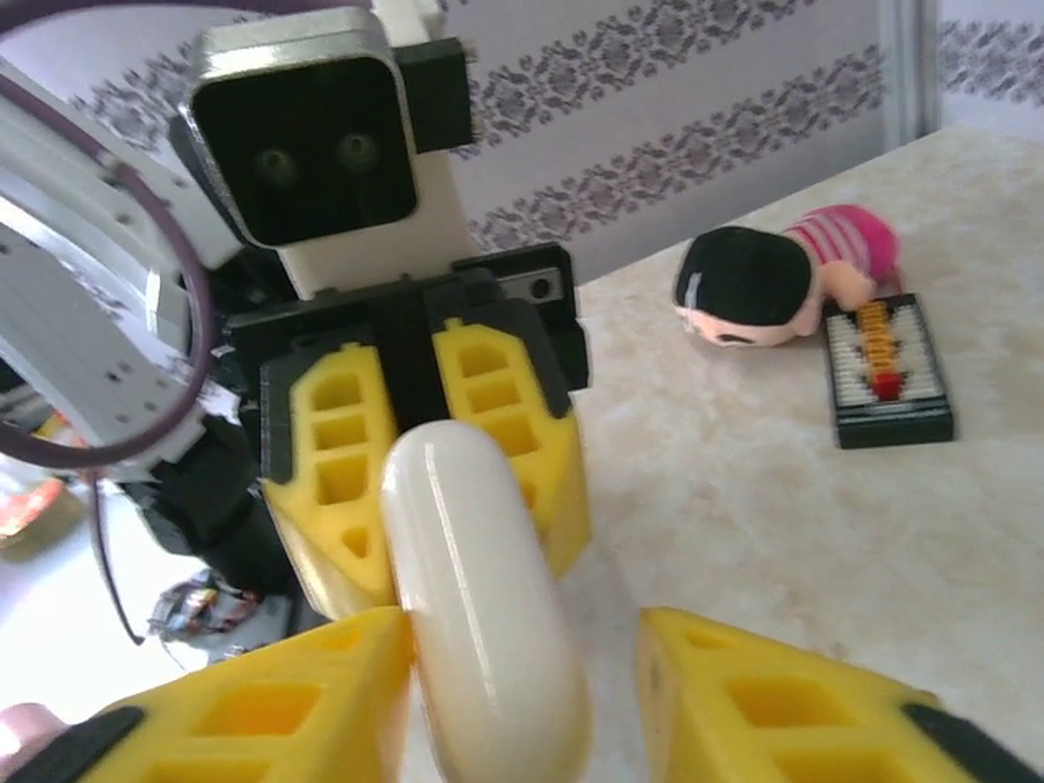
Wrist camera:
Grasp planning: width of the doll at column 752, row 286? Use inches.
roughly 3.1 in
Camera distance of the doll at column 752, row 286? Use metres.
roughly 0.463 m
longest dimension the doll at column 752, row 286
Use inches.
roughly 6.9 in
